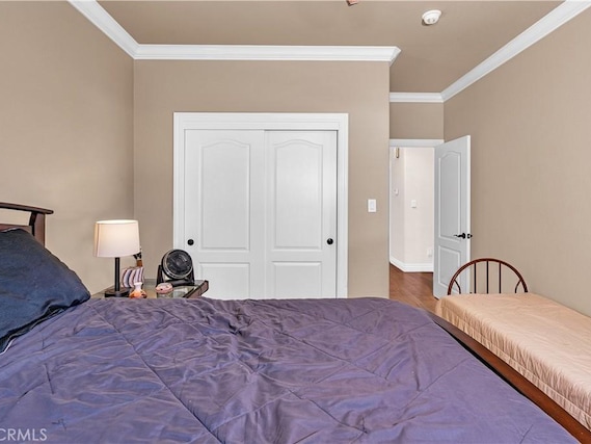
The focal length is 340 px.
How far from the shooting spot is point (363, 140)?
3.22m

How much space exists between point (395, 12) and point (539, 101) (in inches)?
54.6

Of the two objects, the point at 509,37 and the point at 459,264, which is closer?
the point at 509,37

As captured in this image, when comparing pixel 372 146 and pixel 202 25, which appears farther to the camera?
pixel 372 146

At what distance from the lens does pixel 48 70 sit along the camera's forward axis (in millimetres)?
2021

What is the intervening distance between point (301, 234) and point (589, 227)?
214 cm

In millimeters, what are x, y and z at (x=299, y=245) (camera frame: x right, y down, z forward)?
(38, 230, 3253)

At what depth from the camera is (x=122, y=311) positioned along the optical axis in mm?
1427

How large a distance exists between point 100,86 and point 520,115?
11.6 ft

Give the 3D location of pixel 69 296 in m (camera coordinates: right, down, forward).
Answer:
(-0.95, 0.31, 1.40)

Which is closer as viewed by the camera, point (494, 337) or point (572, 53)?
point (494, 337)

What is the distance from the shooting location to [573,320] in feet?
7.06

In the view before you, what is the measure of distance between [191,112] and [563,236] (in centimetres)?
324

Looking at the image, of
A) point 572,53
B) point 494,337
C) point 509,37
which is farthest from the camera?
point 509,37

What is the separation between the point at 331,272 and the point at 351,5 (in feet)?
7.22

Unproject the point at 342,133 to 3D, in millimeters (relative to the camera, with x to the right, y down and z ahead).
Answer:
(439, -834, 3192)

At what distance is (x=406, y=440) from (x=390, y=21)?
9.33 feet

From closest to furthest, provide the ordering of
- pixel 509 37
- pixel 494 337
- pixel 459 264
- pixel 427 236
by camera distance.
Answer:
1. pixel 494 337
2. pixel 509 37
3. pixel 459 264
4. pixel 427 236

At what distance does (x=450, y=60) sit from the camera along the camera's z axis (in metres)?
3.35

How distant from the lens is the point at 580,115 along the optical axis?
236cm

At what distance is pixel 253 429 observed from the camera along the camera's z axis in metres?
0.70

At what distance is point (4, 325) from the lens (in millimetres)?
1096

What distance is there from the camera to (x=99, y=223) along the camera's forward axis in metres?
2.17
